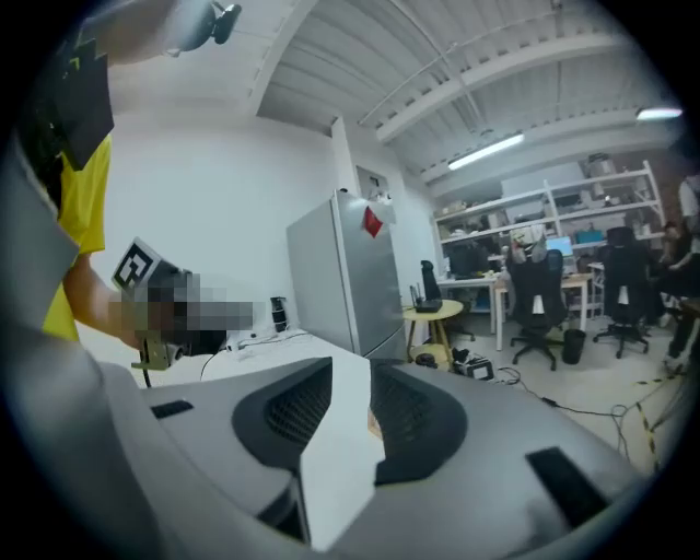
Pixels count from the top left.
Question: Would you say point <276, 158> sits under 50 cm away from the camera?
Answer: No

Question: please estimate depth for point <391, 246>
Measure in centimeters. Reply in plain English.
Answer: Point <391, 246> sits 108.5 cm from the camera.

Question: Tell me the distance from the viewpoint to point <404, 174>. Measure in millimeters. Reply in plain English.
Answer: The range from the camera to point <404, 174> is 2431 mm.

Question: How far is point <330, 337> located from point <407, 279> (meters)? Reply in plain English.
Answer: Point <330, 337> and point <407, 279> are 1.131 m apart.

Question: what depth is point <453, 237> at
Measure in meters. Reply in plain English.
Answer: The camera is separated from point <453, 237> by 2.486 m.

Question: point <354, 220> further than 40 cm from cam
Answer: Yes

